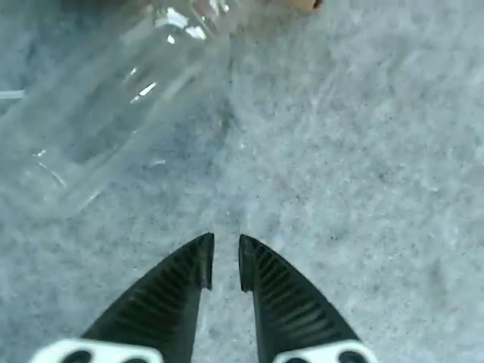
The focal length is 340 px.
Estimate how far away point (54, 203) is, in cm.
15.1
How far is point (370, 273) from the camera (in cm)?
16.8
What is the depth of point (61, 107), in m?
0.148
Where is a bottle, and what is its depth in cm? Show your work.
Position in the image: (78, 128)
Opposite edges: (77, 52), (156, 134)
Span in pixels = sqrt((156 - 77)^2 + (134 - 52)^2) = 114 px
Physical span: about 4.7 cm
Distance = focal length * physical span / span in pixels = 340 * 4.7 / 114 = 14.0 cm
